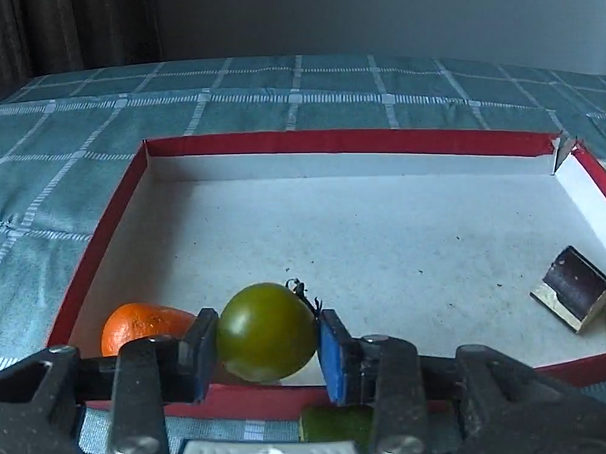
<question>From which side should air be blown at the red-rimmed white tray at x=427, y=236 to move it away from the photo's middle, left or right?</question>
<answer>left</answer>
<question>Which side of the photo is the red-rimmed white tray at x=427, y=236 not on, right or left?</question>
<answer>left</answer>
